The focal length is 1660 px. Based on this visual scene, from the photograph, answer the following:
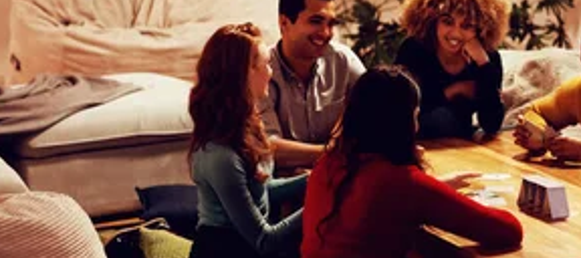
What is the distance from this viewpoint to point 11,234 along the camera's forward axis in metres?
2.94

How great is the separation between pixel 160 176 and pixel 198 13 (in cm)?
248

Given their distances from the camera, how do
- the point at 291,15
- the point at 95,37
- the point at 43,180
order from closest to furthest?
the point at 291,15 < the point at 43,180 < the point at 95,37

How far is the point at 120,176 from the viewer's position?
5.95 metres

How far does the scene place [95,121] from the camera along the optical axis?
19.5ft

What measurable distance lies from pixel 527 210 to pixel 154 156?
2166 millimetres

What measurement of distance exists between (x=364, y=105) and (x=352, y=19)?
523cm

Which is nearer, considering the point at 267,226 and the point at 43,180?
the point at 267,226

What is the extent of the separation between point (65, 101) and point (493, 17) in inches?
68.5

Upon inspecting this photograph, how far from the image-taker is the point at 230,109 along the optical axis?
432 centimetres

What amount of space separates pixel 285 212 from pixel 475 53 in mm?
831

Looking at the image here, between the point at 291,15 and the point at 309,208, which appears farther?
the point at 291,15

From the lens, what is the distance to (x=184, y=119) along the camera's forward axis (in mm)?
6020

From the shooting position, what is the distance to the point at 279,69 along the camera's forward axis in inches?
198

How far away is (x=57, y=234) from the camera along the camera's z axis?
3.00 metres

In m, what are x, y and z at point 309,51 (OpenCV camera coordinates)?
(0.06, -0.23, 5.00)

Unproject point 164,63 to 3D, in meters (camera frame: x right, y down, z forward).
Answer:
(-0.59, -0.31, 7.83)

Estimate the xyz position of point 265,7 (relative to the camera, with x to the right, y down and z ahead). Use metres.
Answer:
(-0.13, -0.62, 8.37)

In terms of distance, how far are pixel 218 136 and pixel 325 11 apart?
773 millimetres

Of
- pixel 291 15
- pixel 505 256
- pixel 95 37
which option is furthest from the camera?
pixel 95 37

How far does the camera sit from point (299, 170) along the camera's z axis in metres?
4.90

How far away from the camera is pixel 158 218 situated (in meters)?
5.42
